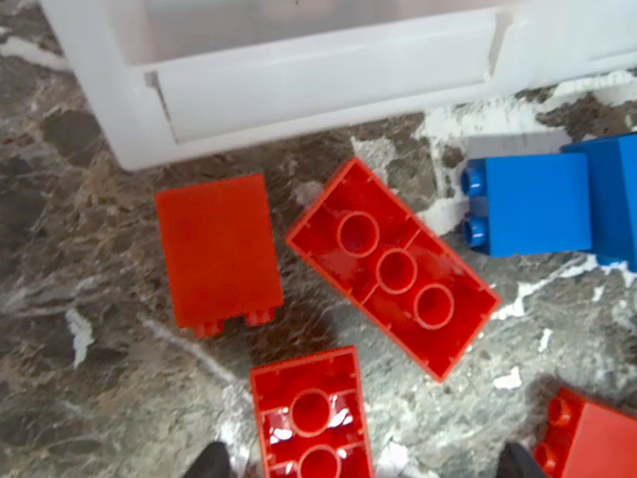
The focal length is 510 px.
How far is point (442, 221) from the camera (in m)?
0.183
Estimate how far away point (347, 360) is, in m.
0.154
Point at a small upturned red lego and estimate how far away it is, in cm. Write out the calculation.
Location: (313, 444)
Edge pixels: (262, 450), (368, 434)
Apparent span = sqrt((368 - 262)^2 + (450 - 434)^2) = 107 px
Physical span ≈ 3.2 cm
Depth = focal length * physical span / apparent span = 510 * 3.2 / 107 = 15.3 cm
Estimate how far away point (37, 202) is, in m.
0.156
